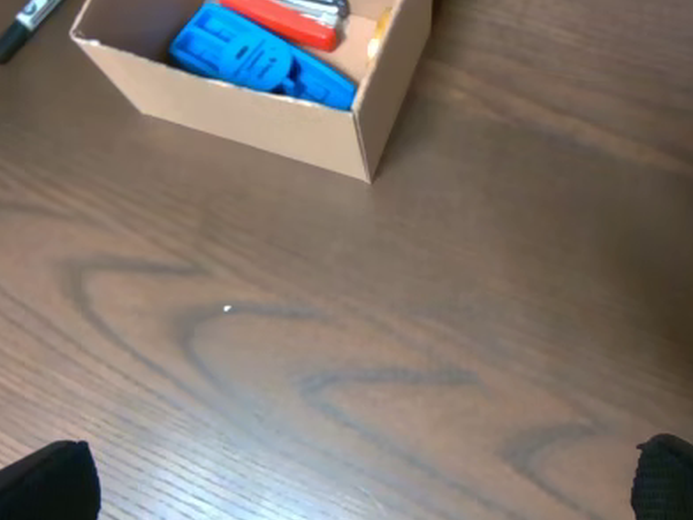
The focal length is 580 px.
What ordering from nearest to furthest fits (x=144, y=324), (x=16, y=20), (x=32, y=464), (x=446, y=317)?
(x=32, y=464)
(x=446, y=317)
(x=144, y=324)
(x=16, y=20)

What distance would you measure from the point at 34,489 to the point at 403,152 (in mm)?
365

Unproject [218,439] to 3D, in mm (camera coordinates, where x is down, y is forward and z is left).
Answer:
(119, 379, 85)

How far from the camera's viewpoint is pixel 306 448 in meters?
0.370

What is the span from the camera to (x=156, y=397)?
391 millimetres

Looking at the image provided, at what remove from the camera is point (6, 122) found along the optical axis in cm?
46.6

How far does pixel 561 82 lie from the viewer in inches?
16.41

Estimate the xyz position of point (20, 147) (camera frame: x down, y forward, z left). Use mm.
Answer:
(-89, 458, 258)

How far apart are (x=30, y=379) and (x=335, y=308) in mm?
221

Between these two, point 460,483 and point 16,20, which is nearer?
point 460,483

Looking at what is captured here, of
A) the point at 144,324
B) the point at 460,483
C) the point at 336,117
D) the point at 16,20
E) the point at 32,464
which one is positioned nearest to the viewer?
the point at 32,464

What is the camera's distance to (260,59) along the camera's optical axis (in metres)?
0.418

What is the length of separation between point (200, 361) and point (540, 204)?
0.258 meters

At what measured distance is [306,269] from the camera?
0.403m

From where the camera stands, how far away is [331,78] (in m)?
0.412

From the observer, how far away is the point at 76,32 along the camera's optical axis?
0.358 meters

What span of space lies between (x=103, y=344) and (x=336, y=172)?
20.5 cm

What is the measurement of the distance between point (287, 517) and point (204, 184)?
23.9 cm

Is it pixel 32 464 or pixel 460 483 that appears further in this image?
pixel 460 483

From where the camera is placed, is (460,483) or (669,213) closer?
(460,483)

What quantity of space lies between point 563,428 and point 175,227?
29.9 centimetres

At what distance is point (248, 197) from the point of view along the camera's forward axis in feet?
1.386

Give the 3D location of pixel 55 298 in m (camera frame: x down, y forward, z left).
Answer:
(0.028, 0.420, 0.212)
